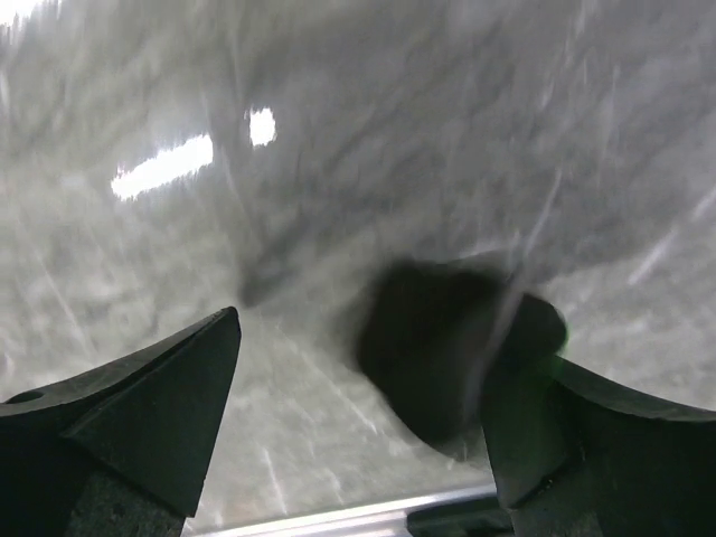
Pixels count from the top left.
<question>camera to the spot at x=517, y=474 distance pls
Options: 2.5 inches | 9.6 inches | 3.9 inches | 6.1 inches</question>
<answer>3.9 inches</answer>
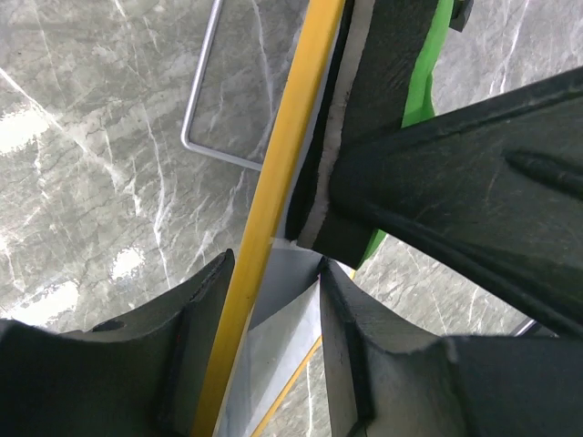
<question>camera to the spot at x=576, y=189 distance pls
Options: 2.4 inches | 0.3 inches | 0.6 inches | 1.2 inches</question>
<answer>2.4 inches</answer>
